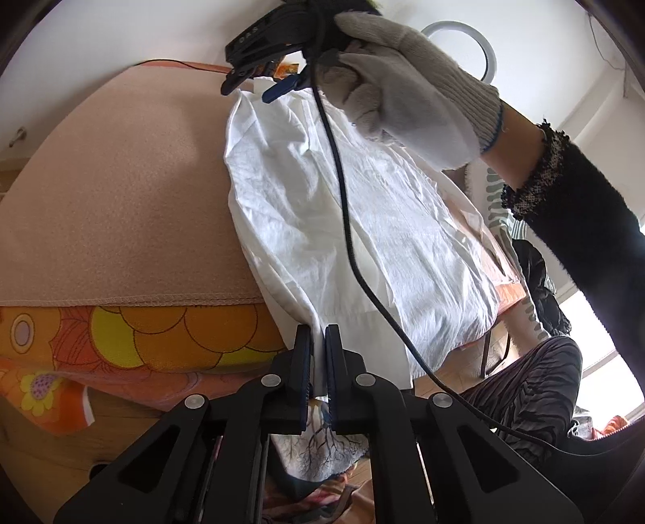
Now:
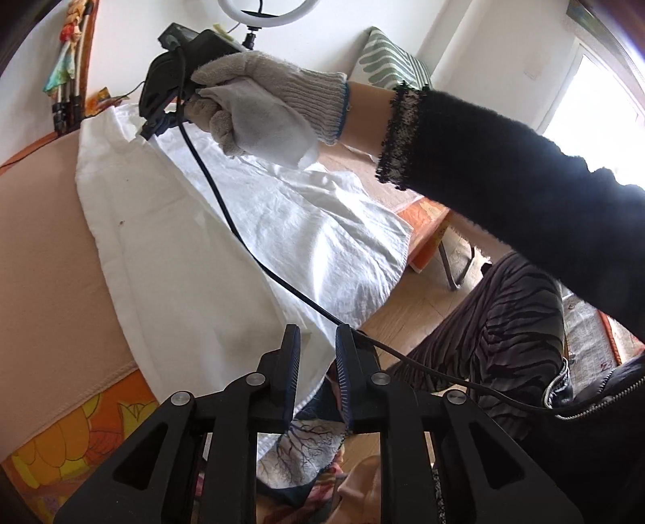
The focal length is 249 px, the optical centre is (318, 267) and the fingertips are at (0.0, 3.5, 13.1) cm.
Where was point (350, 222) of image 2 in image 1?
[475, 276]
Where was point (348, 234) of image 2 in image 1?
[474, 284]
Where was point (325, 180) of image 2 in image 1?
[464, 240]
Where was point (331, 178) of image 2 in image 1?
[467, 241]
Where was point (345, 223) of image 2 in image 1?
[473, 275]
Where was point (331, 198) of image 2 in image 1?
[467, 253]
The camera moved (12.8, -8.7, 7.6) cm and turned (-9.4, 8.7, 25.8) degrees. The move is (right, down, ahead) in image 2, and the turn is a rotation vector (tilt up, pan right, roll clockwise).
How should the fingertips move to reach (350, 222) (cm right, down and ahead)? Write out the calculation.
In image 1: (475, 276)
Lens distortion: too large to triangulate
Depth ≈ 27.9 cm
Right of the camera = (x − centre x) × depth ÷ focal length = (350 − 318) × 27.9 ÷ 249 = 3.6 cm
Down from the camera = (y − centre y) × depth ÷ focal length = (222 − 267) × 27.9 ÷ 249 = -5.0 cm
Offset = (right, down, depth) − fingertips = (3.6, -5.0, 27.9) − (0.0, 3.5, 13.1) = (3.6, -8.5, 14.8) cm
If I closed now, would that point be between the fingertips? no
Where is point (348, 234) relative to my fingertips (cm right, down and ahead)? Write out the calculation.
In image 1: (474, 284)
Lens distortion: too large to triangulate
Depth ≈ 27.0 cm
Right of the camera = (x − centre x) × depth ÷ focal length = (348 − 318) × 27.0 ÷ 249 = 3.3 cm
Down from the camera = (y − centre y) × depth ÷ focal length = (234 − 267) × 27.0 ÷ 249 = -3.6 cm
Offset = (right, down, depth) − fingertips = (3.3, -3.6, 27.0) − (0.0, 3.5, 13.1) = (3.3, -7.1, 13.9) cm
If I closed now, would that point be between the fingertips? no
